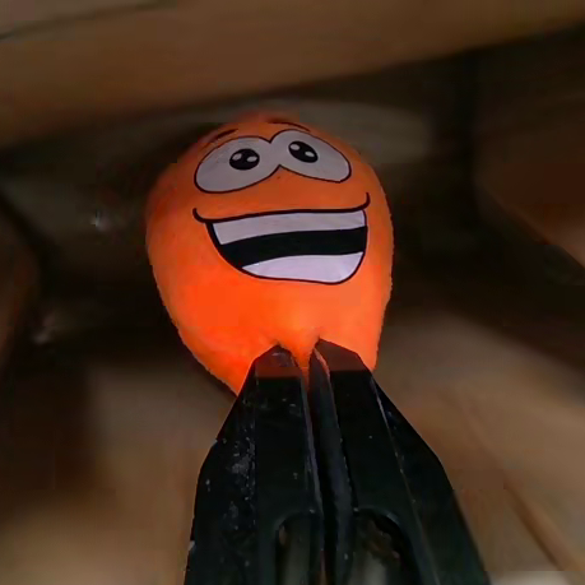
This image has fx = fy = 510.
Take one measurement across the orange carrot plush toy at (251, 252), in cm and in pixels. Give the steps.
Actual size ≈ 6.0 cm
Edges: (154, 270), (392, 227)
Apparent size = sqrt((392 - 154)^2 + (270 - 227)^2) = 242 px
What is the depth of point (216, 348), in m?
0.110
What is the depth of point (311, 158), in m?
0.127
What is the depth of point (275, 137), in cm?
13.2
